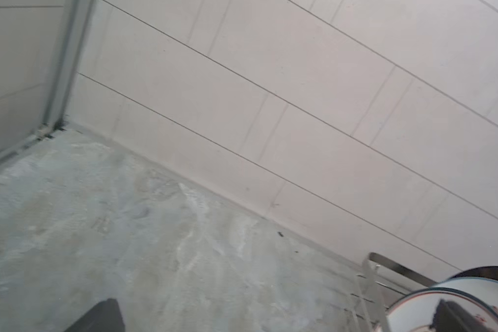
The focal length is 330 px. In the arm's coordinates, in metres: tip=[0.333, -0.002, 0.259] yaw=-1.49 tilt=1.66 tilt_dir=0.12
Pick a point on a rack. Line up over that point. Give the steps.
Rack: at (370, 276)
Going straight down, the gripper lands: below the image
Offset right in the image: about 0.207 m
Offset up in the image: about 0.249 m
Image right, in the arm's axes = (cos(yaw), sin(yaw)) = (cos(-1.49), sin(-1.49)) = (0.081, -0.997)
Image up, in the arm's axes = (-sin(yaw), cos(yaw)) = (0.997, 0.081)
Move = offset right * image right + offset up * image up = 0.207 * (0.081, -0.997) + 0.249 * (0.997, 0.081) = (0.265, -0.186) m
Goal = tip + move = (0.333, -0.002) + (0.265, -0.186) = (0.598, -0.188) m
Distance to move = sqrt(0.265^2 + (-0.186)^2) = 0.324 m
Already lined up (within 0.02 m)? 0.324 >= 0.02, so no
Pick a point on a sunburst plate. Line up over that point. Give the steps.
Sunburst plate: at (406, 325)
Going straight down, the gripper lands: below the image
Offset right in the image: about 0.266 m
Offset up in the image: about 0.223 m
Image right, in the arm's axes = (cos(yaw), sin(yaw)) = (cos(-1.49), sin(-1.49)) = (0.081, -0.997)
Image up, in the arm's axes = (-sin(yaw), cos(yaw)) = (0.997, 0.081)
Move = offset right * image right + offset up * image up = 0.266 * (0.081, -0.997) + 0.223 * (0.997, 0.081) = (0.244, -0.247) m
Goal = tip + move = (0.333, -0.002) + (0.244, -0.247) = (0.577, -0.249) m
Distance to move = sqrt(0.244^2 + (-0.247)^2) = 0.347 m
Already lined up (within 0.02 m)? 0.347 >= 0.02, so no
